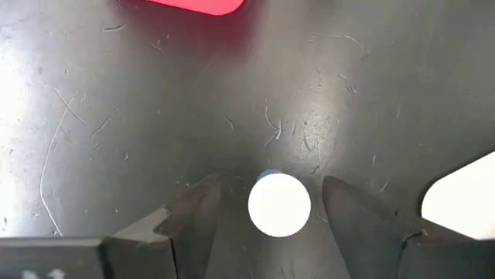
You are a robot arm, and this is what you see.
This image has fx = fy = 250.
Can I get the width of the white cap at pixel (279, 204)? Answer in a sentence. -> The span of the white cap at pixel (279, 204) from edge to edge is 2.7 centimetres.
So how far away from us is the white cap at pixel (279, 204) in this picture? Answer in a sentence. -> The depth of the white cap at pixel (279, 204) is 10.7 centimetres.
